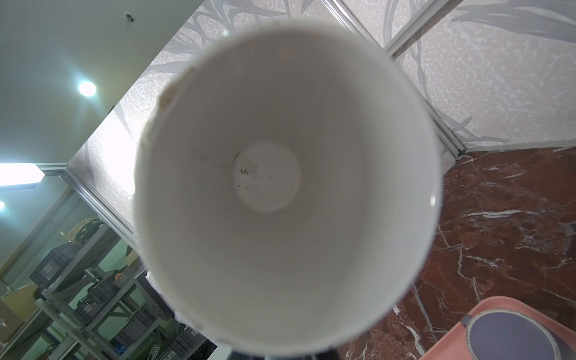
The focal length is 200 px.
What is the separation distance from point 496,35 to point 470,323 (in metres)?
0.512

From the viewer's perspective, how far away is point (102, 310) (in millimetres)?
2023

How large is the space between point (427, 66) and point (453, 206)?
1.227 ft

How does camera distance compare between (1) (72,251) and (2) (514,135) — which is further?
(1) (72,251)

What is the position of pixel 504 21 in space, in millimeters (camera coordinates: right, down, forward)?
(429, -287, 389)

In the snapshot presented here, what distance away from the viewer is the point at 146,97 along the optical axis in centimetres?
69.9

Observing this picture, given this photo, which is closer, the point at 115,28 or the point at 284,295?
the point at 284,295

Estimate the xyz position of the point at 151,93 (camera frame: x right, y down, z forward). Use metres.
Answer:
(-0.444, -0.285, 0.697)

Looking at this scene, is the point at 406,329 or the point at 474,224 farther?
the point at 474,224

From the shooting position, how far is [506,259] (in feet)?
1.156

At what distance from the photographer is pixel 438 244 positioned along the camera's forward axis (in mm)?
476

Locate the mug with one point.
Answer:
(280, 187)

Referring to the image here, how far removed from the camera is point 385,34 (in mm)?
606

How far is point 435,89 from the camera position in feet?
1.994

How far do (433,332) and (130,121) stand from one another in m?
0.980

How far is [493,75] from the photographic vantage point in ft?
1.530

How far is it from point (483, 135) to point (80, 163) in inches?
52.05

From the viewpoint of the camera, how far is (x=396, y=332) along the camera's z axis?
404 millimetres
